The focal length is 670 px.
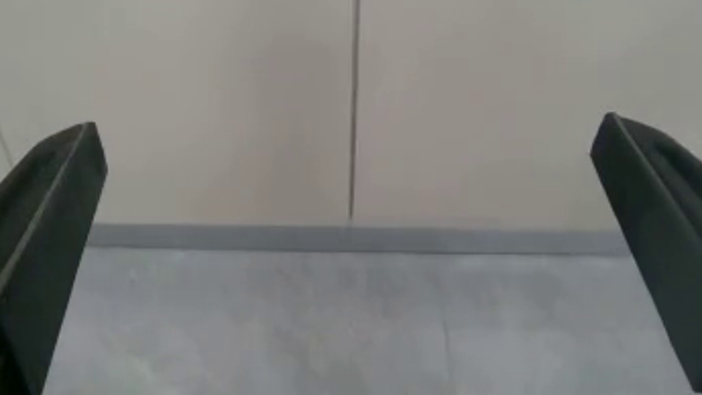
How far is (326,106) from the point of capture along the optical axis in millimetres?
654

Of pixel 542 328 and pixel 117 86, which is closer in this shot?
pixel 117 86

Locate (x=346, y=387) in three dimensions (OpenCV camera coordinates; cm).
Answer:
(-0.7, 21.7, 76.8)

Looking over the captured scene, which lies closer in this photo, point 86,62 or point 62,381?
point 86,62

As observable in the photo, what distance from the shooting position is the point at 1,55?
0.599 meters

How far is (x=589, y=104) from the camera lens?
2.200 ft

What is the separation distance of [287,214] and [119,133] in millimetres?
209

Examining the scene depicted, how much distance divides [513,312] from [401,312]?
139mm

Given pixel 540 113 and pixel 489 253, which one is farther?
pixel 489 253

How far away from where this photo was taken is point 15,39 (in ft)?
1.926

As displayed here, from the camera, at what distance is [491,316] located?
834mm

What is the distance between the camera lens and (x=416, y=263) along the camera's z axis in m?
0.879

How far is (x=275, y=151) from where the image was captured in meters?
0.693

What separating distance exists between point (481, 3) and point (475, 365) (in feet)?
1.387

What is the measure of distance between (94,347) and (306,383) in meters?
0.261

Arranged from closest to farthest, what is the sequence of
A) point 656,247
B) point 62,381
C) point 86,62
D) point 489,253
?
1. point 656,247
2. point 86,62
3. point 62,381
4. point 489,253

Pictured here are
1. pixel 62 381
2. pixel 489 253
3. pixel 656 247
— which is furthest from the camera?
pixel 489 253

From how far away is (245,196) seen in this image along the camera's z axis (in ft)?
2.421

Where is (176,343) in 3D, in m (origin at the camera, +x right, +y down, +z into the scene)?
(-0.213, 0.176, 0.795)

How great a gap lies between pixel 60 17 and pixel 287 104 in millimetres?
225

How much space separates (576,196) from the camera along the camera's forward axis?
764 mm

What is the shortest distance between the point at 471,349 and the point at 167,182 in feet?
1.332

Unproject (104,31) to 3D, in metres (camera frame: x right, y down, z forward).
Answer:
(-0.226, -0.152, 0.585)
